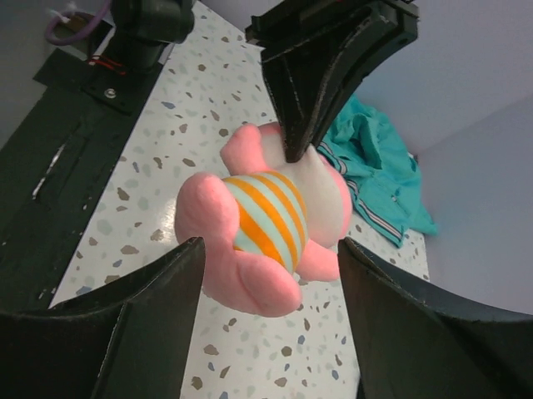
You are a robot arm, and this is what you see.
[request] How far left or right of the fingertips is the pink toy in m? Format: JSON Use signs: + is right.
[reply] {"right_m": -0.011}
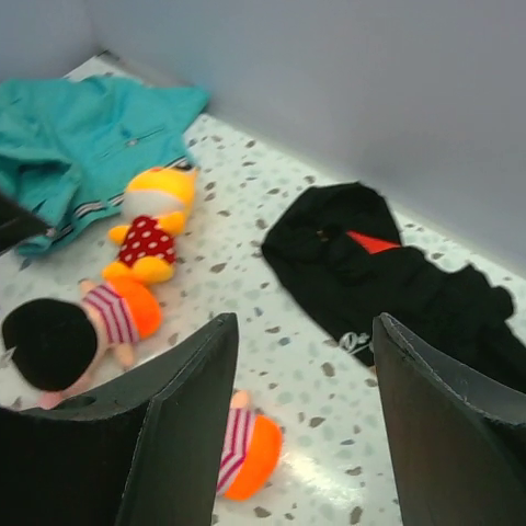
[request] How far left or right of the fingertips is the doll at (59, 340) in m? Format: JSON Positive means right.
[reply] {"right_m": -0.273}
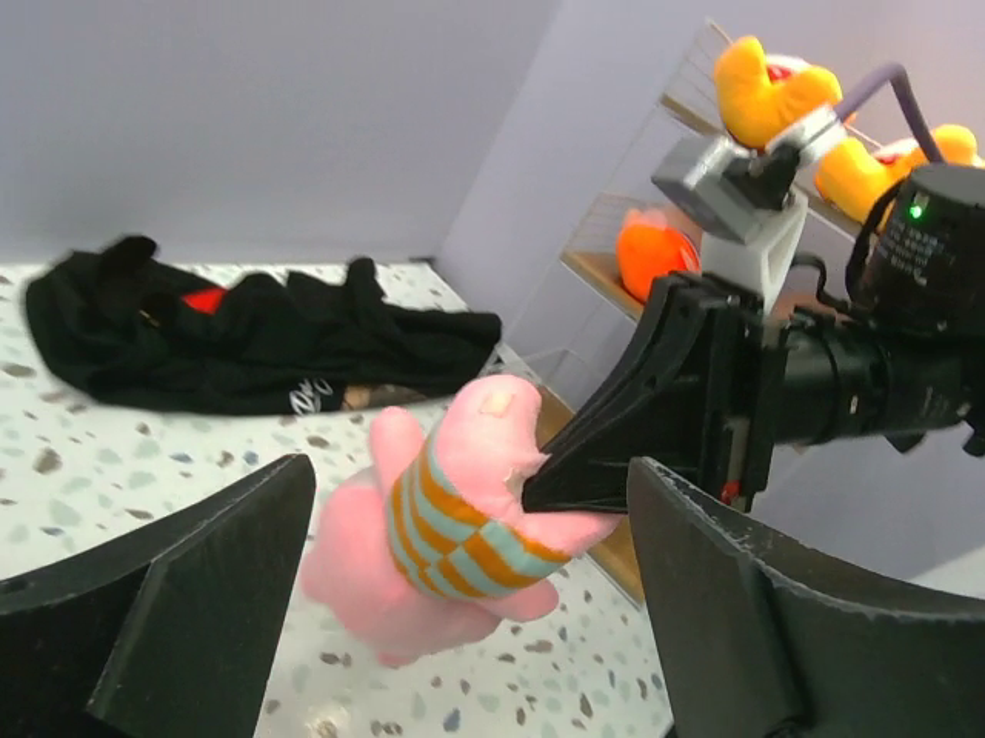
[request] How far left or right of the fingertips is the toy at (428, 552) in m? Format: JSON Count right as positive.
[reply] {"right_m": -0.022}
